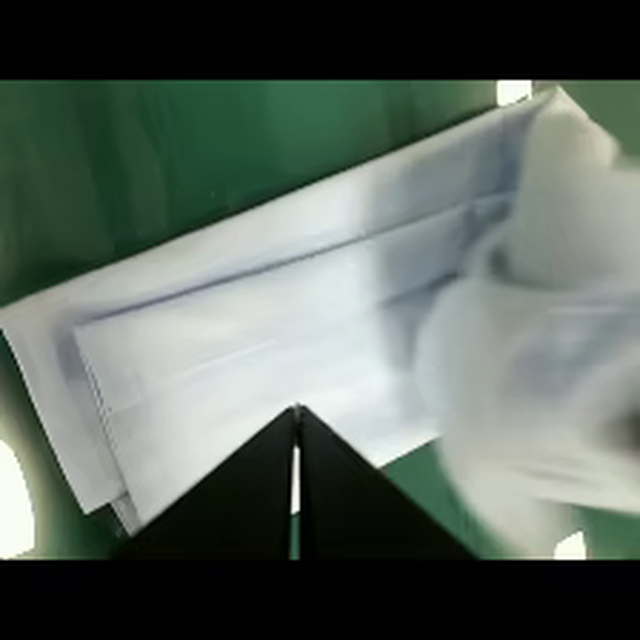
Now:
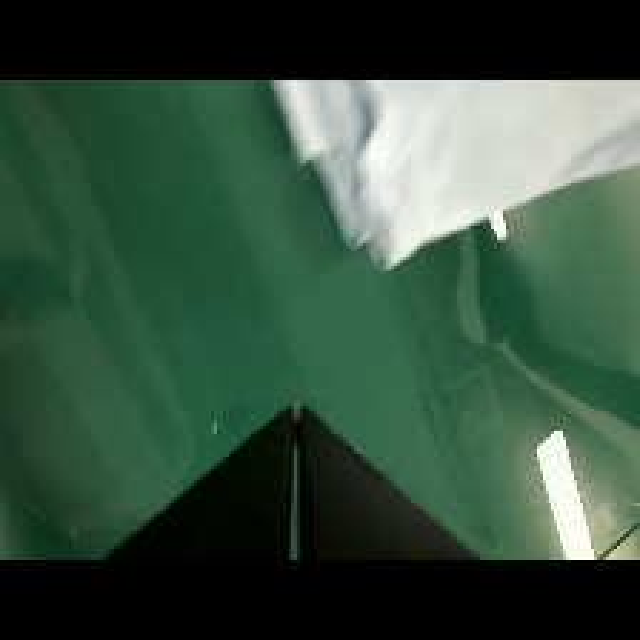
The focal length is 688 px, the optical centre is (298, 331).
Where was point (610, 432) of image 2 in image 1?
out of view
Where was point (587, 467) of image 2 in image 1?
out of view
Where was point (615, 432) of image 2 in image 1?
out of view
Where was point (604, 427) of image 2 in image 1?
out of view
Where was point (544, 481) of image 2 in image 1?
out of view
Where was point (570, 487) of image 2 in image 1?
out of view
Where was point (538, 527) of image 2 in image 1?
out of view
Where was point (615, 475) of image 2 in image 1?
out of view
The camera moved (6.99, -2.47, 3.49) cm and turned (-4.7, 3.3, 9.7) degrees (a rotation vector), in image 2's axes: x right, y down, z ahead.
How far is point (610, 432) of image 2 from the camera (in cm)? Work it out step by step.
Match in image 1: out of view, so can't triangulate
Depth by eye ≈ 56.6 cm
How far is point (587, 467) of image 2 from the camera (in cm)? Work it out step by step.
Match in image 1: out of view, so can't triangulate
Depth by eye ≈ 55.7 cm
